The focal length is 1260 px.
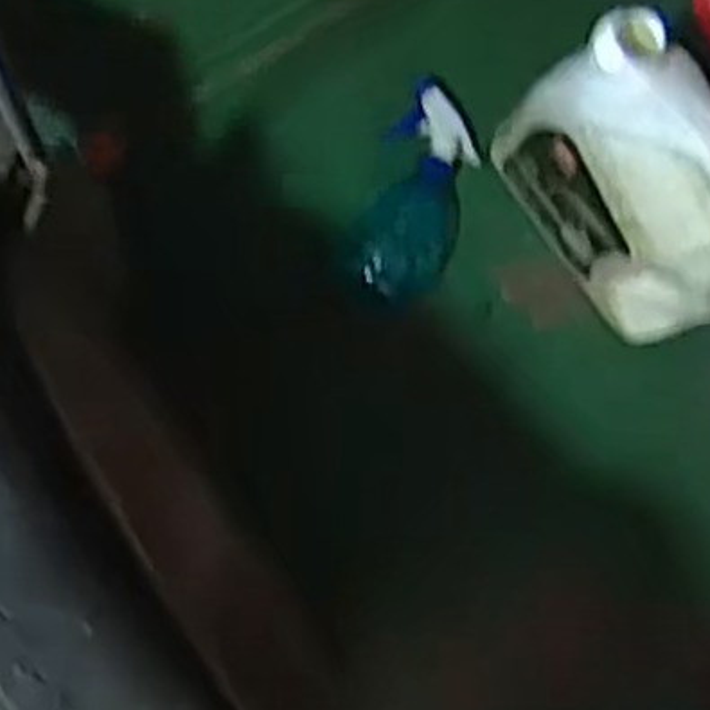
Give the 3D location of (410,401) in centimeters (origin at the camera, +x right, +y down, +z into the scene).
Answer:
(4.9, 4.1, 112.6)

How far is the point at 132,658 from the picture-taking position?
485 millimetres

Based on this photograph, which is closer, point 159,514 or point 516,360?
point 159,514

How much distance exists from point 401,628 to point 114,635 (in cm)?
65.8

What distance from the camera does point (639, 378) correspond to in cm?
113.0

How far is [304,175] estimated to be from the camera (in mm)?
1116

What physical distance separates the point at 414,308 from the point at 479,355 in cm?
7.1

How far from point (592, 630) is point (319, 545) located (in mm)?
250

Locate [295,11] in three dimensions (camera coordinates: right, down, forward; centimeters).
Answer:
(-5.4, -30.8, 112.6)

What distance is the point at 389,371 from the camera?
1.125 meters

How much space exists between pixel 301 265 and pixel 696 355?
13.99 inches

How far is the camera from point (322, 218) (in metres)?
1.119

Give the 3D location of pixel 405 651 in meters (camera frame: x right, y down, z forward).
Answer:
(0.043, 0.260, 1.115)

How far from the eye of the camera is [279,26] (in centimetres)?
112.2

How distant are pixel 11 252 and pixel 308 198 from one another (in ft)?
1.407

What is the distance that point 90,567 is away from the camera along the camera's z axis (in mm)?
500

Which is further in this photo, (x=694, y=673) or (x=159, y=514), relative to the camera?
(x=694, y=673)

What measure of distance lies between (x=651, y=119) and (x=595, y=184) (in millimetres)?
76

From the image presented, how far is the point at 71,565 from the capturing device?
492 mm

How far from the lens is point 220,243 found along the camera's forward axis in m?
1.125
